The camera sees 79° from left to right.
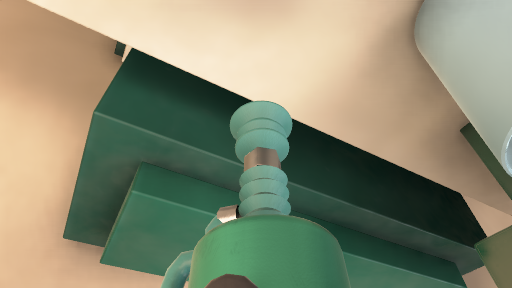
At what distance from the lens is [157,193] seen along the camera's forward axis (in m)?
0.22

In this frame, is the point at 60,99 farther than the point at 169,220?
Yes

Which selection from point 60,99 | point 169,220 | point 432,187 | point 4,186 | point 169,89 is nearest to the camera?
point 169,220

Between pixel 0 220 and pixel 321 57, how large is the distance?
13.62 inches

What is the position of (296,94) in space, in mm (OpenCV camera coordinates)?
(27, -33, 209)

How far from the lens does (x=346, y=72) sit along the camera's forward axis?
19.8 centimetres

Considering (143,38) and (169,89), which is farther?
(169,89)

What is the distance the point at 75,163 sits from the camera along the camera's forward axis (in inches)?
15.46

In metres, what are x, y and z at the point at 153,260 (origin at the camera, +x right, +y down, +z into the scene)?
(-0.093, 0.105, 0.281)

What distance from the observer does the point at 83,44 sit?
54.7cm

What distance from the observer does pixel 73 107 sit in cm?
44.8

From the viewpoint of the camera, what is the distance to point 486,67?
118mm

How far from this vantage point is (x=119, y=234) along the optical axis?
0.822 ft

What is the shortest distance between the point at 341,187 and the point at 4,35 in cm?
53.7

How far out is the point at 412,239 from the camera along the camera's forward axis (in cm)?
32.1

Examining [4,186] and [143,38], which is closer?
[143,38]

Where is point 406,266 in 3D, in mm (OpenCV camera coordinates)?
(149, 121, 308)

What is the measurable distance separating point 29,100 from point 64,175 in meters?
0.13

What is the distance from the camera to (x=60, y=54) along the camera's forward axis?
1.653 ft

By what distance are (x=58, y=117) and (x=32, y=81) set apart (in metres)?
0.07

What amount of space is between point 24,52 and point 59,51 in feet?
0.16

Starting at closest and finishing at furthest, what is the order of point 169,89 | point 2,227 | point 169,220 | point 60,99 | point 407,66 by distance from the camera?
point 407,66
point 169,220
point 169,89
point 2,227
point 60,99

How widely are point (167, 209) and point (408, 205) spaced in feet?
0.81
